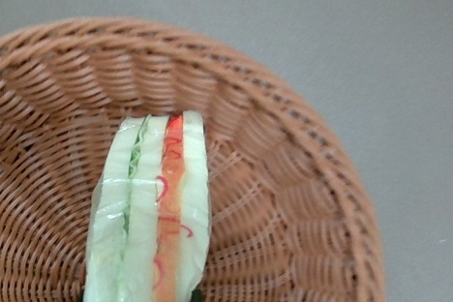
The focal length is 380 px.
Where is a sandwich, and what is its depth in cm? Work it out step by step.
Position in the image: (147, 252)
Opposite edges: (86, 259), (204, 267)
Apparent size = sqrt((204 - 86)^2 + (267 - 259)^2) = 118 px
Physical size: about 4.6 cm
Depth = focal length * physical size / apparent size = 380 * 4.6 / 118 = 14.8 cm
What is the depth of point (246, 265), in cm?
23.7
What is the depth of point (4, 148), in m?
0.235
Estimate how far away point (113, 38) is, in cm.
18.5
